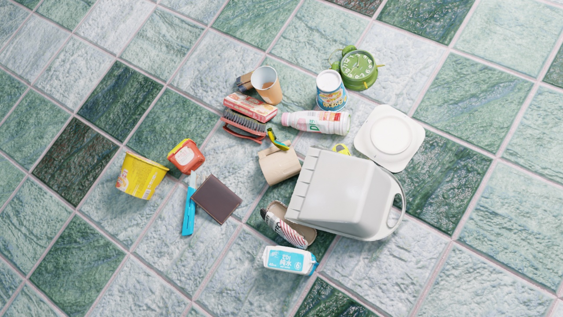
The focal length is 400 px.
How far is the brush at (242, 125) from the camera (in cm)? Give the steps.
Edge pixels: (221, 117), (265, 136)
True size across the line of sight: about 14.6 cm
Apparent size = sqrt((265 - 221)^2 + (136 - 117)^2) = 48 px
Depth = focal length * true size / apparent size = 400 * 14.6 / 48 = 121.7 cm
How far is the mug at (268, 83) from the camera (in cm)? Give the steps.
Edge pixels: (263, 66), (273, 105)
True size across the line of sight: about 12.2 cm
Apparent size = sqrt((273 - 263)^2 + (105 - 66)^2) = 40 px
Depth = focal length * true size / apparent size = 400 * 12.2 / 40 = 122.0 cm
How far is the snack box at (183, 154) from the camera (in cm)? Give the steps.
Edge pixels: (172, 163), (195, 143)
True size across the line of sight: about 9.3 cm
Apparent size = sqrt((195 - 172)^2 + (163 - 143)^2) = 30 px
Depth = focal length * true size / apparent size = 400 * 9.3 / 30 = 124.0 cm
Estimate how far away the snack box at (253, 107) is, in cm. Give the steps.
Edge pixels: (225, 96), (274, 116)
True size across the line of sight: about 15.9 cm
Apparent size = sqrt((274 - 225)^2 + (116 - 96)^2) = 53 px
Depth = focal length * true size / apparent size = 400 * 15.9 / 53 = 120.0 cm
